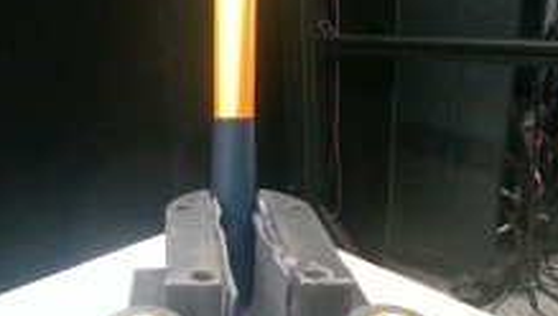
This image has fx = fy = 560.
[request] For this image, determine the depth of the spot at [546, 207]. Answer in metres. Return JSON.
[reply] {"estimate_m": 1.86}
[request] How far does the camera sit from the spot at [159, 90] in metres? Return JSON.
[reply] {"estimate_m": 1.17}
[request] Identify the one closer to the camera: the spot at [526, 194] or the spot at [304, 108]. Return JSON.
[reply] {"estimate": "spot at [304, 108]"}
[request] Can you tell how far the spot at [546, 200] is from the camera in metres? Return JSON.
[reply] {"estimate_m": 1.86}
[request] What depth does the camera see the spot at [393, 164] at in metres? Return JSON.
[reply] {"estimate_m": 1.75}
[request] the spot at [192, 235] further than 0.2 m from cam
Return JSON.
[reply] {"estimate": false}
